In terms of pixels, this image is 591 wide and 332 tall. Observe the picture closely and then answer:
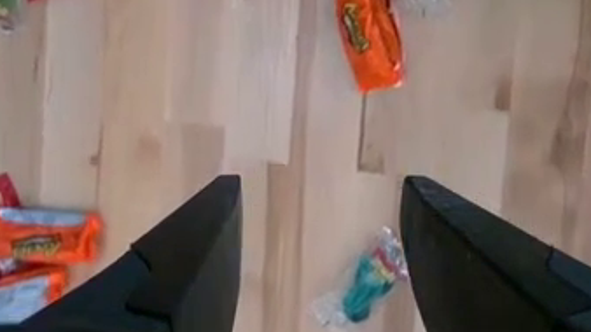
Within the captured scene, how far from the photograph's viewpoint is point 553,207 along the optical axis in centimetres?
34.3

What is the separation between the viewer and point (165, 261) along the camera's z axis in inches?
2.83

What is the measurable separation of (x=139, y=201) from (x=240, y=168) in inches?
3.00

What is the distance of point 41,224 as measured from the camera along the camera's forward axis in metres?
0.39

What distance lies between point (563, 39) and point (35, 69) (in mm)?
344

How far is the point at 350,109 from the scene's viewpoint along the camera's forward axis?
1.165 ft

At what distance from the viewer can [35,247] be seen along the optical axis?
38.8 cm

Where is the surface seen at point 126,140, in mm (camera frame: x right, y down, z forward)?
(-115, -18, 385)

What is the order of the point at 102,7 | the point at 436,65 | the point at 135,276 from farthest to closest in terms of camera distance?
the point at 102,7 → the point at 436,65 → the point at 135,276

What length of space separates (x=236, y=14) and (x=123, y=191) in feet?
0.47

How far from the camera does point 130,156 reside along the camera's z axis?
1.266ft

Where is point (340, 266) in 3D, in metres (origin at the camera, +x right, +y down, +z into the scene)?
(0.028, 0.063, 0.371)

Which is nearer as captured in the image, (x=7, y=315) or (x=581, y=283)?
(x=581, y=283)

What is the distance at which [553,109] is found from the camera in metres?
0.34

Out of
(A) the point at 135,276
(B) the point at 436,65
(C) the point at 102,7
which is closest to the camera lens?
(A) the point at 135,276

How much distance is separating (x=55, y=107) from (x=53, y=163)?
0.130 ft

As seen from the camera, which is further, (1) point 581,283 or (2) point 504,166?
(2) point 504,166

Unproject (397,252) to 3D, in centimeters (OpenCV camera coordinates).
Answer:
(6.3, 5.3, 36.2)

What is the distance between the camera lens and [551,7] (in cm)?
32.6

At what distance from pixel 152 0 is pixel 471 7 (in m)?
0.20

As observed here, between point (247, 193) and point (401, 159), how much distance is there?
0.10m

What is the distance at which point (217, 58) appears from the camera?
36.5 cm

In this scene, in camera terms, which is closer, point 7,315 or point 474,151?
point 474,151
